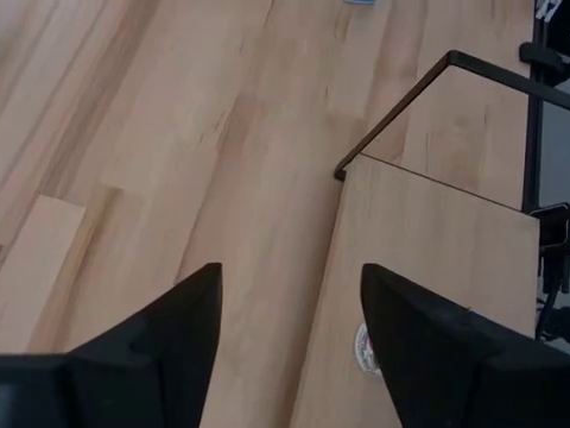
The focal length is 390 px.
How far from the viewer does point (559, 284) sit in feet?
1.260

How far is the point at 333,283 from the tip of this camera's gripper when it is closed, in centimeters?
21.3

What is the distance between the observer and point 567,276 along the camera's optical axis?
383 millimetres

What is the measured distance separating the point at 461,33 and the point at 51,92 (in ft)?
1.562

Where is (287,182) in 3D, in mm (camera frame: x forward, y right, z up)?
(380, 2, 31)

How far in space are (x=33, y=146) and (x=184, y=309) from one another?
0.336 m

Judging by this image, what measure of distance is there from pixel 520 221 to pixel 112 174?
15.23 inches

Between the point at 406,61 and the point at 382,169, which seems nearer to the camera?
the point at 382,169

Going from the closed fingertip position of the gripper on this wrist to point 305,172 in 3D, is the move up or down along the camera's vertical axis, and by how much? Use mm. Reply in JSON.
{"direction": "up", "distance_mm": 61}

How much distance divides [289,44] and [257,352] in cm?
32.3

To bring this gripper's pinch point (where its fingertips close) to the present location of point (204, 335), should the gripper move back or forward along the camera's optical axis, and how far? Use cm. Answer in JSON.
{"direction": "back", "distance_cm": 2.9}

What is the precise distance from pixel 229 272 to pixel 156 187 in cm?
10.3

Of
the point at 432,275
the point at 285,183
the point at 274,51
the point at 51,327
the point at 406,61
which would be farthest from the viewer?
the point at 406,61

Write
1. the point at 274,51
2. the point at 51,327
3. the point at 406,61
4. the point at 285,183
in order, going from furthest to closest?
1. the point at 406,61
2. the point at 274,51
3. the point at 285,183
4. the point at 51,327

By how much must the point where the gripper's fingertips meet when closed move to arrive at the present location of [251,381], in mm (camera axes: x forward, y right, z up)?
(212, -32, -121)

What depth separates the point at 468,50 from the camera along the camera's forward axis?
1.606 feet

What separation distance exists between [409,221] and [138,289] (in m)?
0.243

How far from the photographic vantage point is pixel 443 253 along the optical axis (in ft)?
1.145

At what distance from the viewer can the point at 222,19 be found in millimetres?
414

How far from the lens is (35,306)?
294mm

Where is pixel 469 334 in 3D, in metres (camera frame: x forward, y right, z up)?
(0.068, 0.032, -0.021)

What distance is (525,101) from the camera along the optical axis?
1.601ft

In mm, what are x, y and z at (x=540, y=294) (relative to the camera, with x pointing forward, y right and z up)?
(395, 254, -80)

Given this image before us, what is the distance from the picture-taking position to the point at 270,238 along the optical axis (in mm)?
360

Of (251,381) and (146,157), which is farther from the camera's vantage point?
(146,157)

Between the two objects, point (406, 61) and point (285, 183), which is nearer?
point (285, 183)

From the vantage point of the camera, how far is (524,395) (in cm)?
5.3
